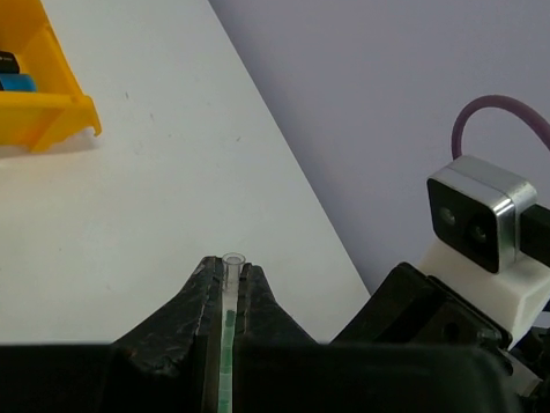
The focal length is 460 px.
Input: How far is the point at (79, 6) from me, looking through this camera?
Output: 533 mm.
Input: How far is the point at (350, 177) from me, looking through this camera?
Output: 747 mm.
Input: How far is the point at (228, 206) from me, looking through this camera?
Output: 561 mm.
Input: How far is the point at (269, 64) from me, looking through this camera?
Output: 790 mm.
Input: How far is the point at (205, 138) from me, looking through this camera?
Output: 592 mm.
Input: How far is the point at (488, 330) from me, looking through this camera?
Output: 186 mm.
